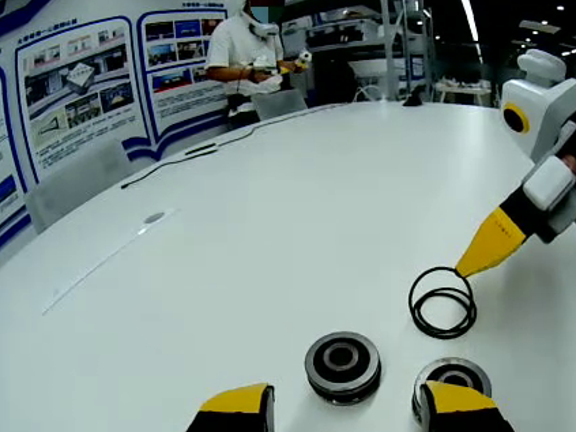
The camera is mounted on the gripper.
1. Which one is deeper in the image, point (234, 207) or point (237, 361)?
point (234, 207)
2. What's the z-distance of the person seen at (247, 49) from the camera? No need to be exact.
145 cm
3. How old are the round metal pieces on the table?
I can't tell their age from a photo.
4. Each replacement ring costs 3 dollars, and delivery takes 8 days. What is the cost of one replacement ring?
3 dollars
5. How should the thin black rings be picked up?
Pinch them gently with the gripper tips and lift slowly so they don't tangle or stretch.
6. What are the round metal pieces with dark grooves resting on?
On the white table
7. Straight-line distance, point (215, 384) to the person seen at (247, 49)? No need to be exact.
167 cm
8. Tell me if point (535, 350) is farther away than point (219, 112).
no
